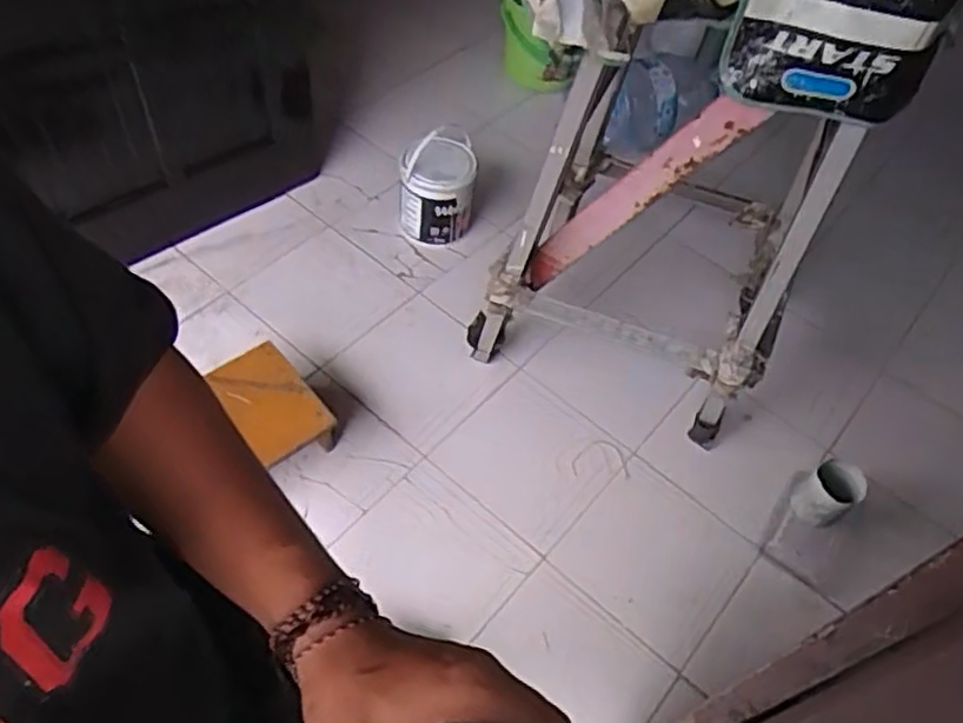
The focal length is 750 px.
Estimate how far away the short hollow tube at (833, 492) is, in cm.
133.0
